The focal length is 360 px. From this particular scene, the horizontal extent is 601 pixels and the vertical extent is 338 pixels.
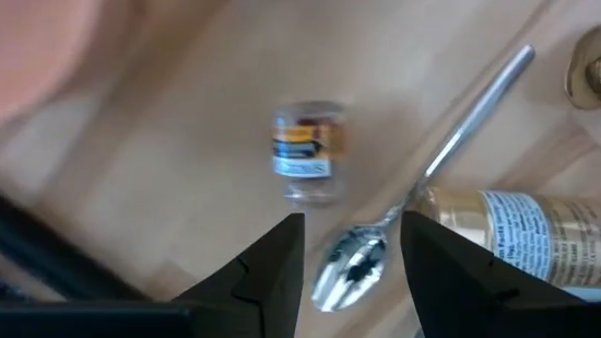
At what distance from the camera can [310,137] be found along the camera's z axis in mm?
181

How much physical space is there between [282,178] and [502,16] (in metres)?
0.163

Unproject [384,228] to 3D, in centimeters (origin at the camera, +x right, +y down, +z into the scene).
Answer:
(5.6, 3.9, 23.3)

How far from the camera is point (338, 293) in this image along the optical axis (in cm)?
22.3

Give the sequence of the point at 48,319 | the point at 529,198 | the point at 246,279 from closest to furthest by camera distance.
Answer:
the point at 48,319
the point at 246,279
the point at 529,198

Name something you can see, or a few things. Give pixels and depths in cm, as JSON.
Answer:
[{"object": "small jar", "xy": [302, 163], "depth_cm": 18.4}]

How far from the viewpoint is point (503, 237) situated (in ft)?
0.574

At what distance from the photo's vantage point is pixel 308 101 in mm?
216

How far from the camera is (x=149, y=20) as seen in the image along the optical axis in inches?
8.31

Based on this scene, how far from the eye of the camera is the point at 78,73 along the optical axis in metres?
0.153

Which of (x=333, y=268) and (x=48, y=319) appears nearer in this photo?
(x=48, y=319)

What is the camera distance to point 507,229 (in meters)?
0.176

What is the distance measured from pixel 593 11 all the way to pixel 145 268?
326mm

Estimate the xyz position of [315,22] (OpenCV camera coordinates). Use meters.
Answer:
(0.009, -0.085, 0.205)

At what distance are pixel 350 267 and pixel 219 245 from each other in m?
0.090

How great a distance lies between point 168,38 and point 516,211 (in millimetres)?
219

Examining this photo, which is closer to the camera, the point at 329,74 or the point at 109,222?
the point at 329,74

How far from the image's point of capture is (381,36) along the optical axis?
8.03 inches
